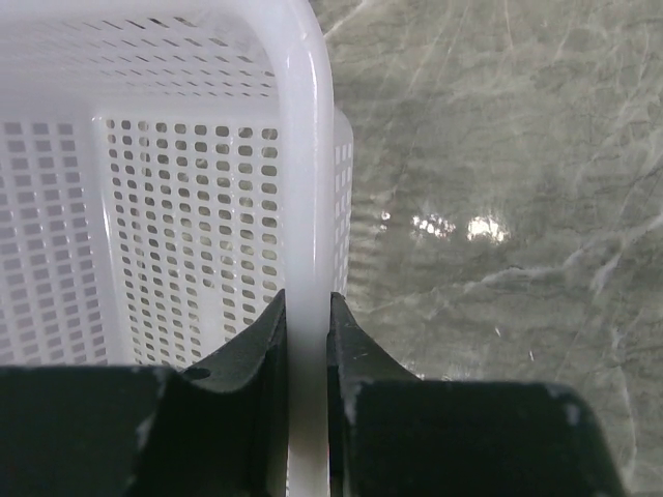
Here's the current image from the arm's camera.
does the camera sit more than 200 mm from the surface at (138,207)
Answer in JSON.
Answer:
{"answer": true}
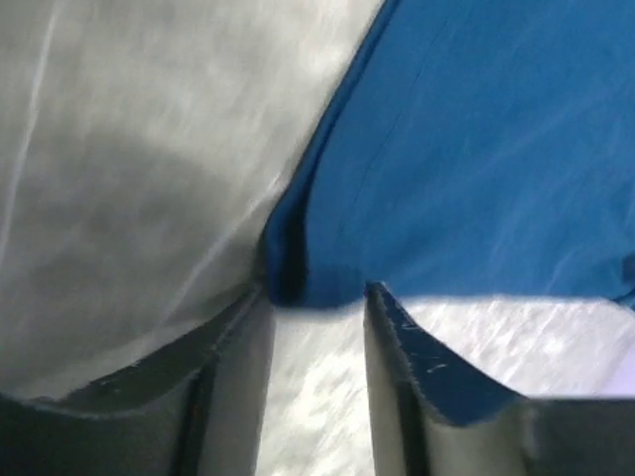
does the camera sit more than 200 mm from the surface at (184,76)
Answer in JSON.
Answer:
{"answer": false}
